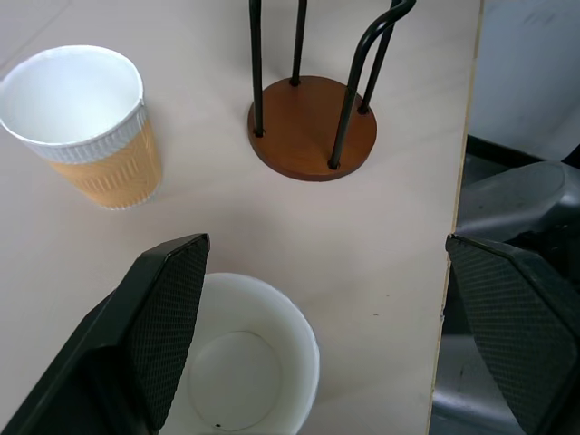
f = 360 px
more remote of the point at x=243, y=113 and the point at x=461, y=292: The point at x=243, y=113.
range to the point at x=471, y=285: 9.2 cm.
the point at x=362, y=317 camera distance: 23.7 cm.
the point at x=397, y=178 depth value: 28.1 cm.
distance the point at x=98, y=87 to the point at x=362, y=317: 22.2 cm.
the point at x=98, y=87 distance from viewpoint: 21.8 cm.
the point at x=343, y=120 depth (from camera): 22.2 cm.
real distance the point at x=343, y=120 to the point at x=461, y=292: 15.0 cm.
